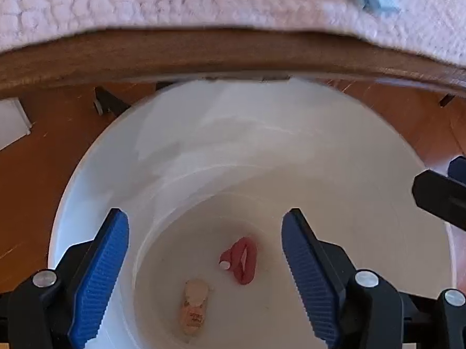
What is the distance between the camera and the white bin at pixel (x=406, y=166)?
1: 105 mm 2: 215 mm
2
How wide do my fingers need to spread to hold the pink twisted tube at pixel (x=243, y=260)?
1: 110 mm 2: 50 mm 3: 23 mm
2
I'm wondering how far the table at pixel (x=126, y=66) is from the white bin at pixel (x=406, y=166).
1: 359 mm 2: 214 mm 3: 128 mm 4: 76 mm
2
Guess how far the pink twisted tube at pixel (x=243, y=260) is from the lens.
1: 392 mm 2: 232 mm 3: 138 mm 4: 661 mm
1
